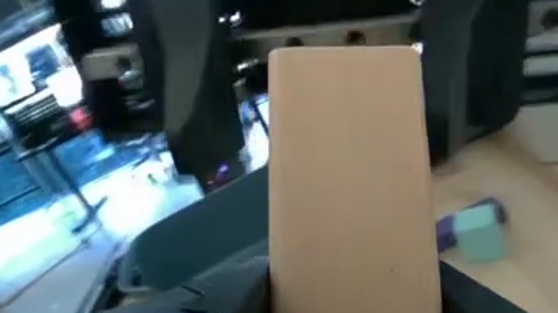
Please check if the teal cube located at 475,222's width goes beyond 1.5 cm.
yep

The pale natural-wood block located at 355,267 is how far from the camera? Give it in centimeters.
8.6 cm

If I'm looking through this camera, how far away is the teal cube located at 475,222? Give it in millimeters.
381 mm

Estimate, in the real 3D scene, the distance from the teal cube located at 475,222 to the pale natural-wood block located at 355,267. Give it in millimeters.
320 mm

